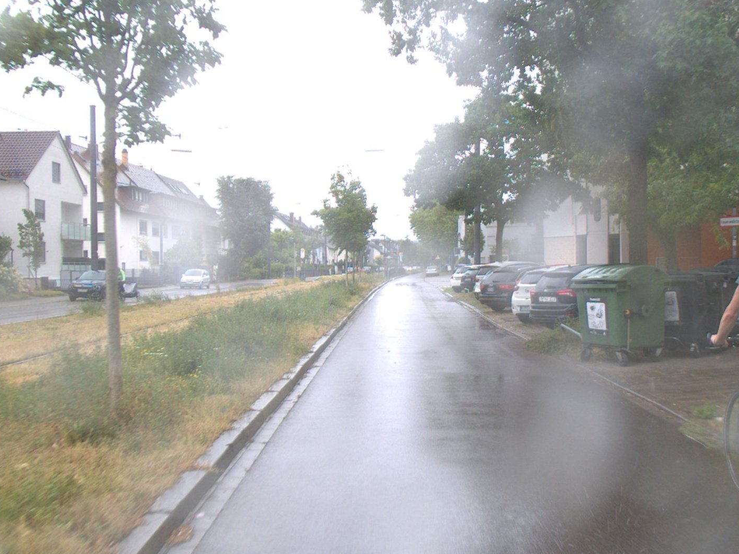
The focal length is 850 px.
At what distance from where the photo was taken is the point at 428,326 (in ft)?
72.4

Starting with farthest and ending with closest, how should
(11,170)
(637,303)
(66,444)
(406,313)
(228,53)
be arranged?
(11,170) → (406,313) → (637,303) → (228,53) → (66,444)

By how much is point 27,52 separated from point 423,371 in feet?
25.4

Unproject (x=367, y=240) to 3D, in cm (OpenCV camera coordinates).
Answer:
(-13, -201, 4827)

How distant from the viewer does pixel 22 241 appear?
190 feet

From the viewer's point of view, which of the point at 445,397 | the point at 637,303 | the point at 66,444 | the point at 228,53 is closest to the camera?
the point at 66,444

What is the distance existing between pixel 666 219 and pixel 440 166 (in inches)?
525

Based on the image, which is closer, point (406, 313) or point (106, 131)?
point (106, 131)

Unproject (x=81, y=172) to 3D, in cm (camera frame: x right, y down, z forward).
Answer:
(-2504, -868, 7491)

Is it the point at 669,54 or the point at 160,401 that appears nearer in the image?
the point at 160,401

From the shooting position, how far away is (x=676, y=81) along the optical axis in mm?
13494

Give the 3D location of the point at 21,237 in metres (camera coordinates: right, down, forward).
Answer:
(-23.29, -2.51, 57.83)

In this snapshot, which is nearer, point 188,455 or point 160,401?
point 188,455

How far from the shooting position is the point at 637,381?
430 inches

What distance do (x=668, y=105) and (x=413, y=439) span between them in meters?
10.8

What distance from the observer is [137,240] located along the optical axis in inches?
3103

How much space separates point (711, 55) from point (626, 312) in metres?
3.70

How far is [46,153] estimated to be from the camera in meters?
60.8

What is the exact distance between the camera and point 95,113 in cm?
762

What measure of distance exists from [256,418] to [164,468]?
2299 millimetres

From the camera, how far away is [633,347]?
1264cm

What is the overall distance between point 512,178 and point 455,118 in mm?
6165

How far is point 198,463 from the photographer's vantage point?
6106mm
